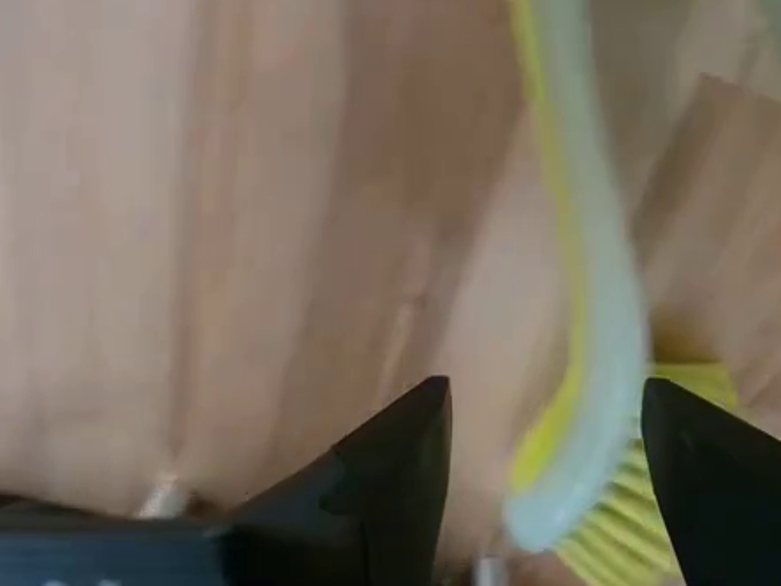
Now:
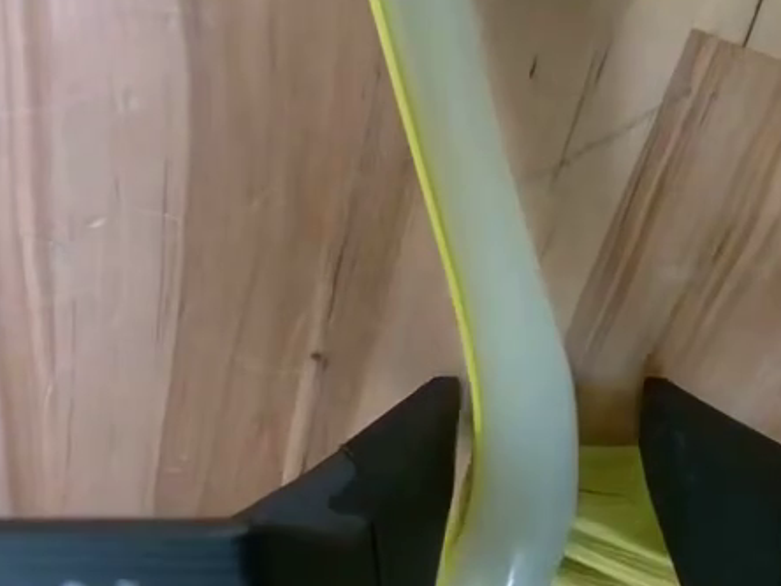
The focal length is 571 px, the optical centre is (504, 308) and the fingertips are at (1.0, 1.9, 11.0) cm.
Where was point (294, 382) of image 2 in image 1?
[393, 320]
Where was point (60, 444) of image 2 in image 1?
[216, 362]
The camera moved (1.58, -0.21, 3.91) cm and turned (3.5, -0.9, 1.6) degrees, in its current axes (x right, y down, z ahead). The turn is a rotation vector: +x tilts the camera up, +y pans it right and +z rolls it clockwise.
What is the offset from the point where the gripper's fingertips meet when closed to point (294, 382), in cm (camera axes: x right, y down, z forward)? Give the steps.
In image 1: (393, 320)
Lens distortion: small
Without the rotation = (393, 320) rotated by (-3.5, 0.9, -1.6) degrees = (403, 358)
Shift in x = 403 - 294 = 109 px
Pixels from centre = 403 - 504 = -101 px
Depth = (focal length × move right - pixels from centre × move ahead) / shift = (571 × 1.58 - (-101) × 3.91) / 109 = (902.18 - (-394.91)) / 109 = 1297.09 / 109 = 11.9 cm
Right of the camera = (x - centre x) × depth / focal length = (294 - 504) × 11.9 / 571 = -4.4 cm
Down from the camera = (y - centre y) × depth / focal length = (382 - 308) × 11.9 / 571 = 1.5 cm
Offset = (right, down, depth) - fingertips = (-4.4, 1.5, 11.9) - (1.0, 1.9, 11.0) = (-5.4, -0.4, 0.9) cm
Is that point where the fingertips would close? no
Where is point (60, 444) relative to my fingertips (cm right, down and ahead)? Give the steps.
In image 1: (216, 362)
Lens distortion: small
Without the rotation = (216, 362) rotated by (-3.5, 0.9, -1.6) degrees = (227, 405)
Shift in x = 227 - 60 = 167 px
Pixels from centre = 227 - 504 = -277 px
Depth = (focal length × move right - pixels from centre × move ahead) / shift = (571 × 1.58 - (-277) × 3.91) / 167 = (902.18 - (-1083.07)) / 167 = 1985.25 / 167 = 11.9 cm
Right of the camera ≈ -9.4 cm
Down from the camera ≈ 2.9 cm
Offset = (right, down, depth) - fingertips = (-9.4, 2.9, 11.9) - (1.0, 1.9, 11.0) = (-10.4, 1.0, 0.9) cm
Is that point where the fingertips would close? no
